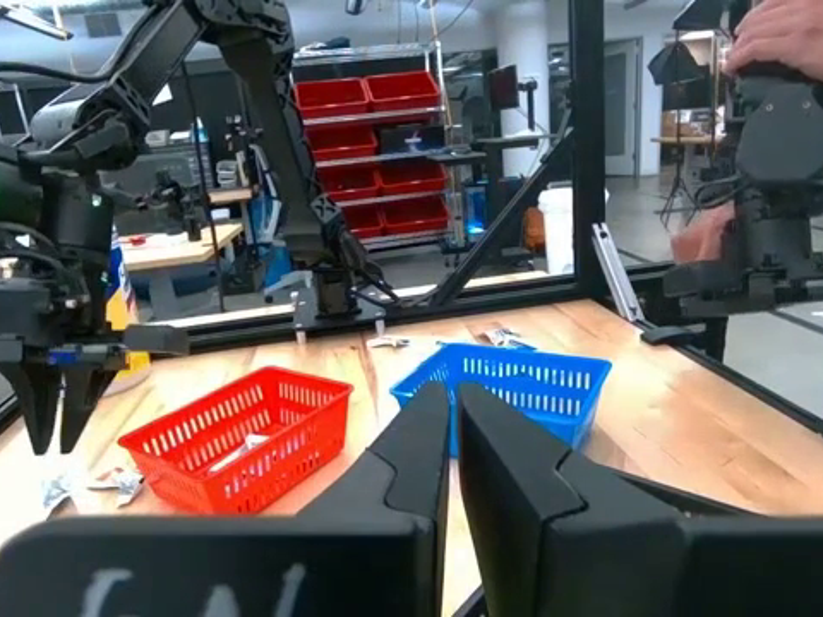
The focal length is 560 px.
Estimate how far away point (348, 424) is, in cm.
51.6
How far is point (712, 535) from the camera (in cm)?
3.4
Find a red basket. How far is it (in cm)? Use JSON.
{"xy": [283, 403], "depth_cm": 51.0}
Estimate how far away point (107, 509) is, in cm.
43.2
